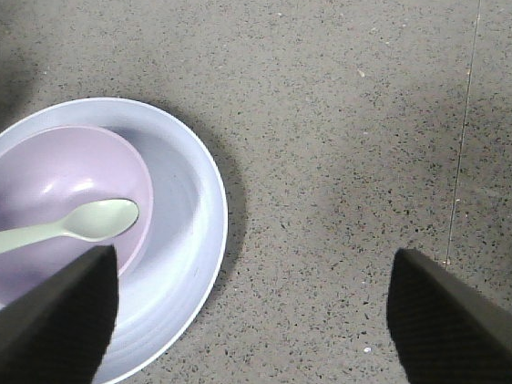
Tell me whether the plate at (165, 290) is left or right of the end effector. left
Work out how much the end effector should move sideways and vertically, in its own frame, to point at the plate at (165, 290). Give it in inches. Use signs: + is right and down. [-2.6, 5.2]
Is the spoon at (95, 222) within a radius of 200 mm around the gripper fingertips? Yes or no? no
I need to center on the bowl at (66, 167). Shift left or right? left
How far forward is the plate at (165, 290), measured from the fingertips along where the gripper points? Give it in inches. 6.8
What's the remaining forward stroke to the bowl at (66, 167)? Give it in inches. 9.2
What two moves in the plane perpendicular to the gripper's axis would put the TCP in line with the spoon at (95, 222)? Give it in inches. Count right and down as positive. [-4.7, 3.6]
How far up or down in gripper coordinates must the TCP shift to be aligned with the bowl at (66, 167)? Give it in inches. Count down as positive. 2.4
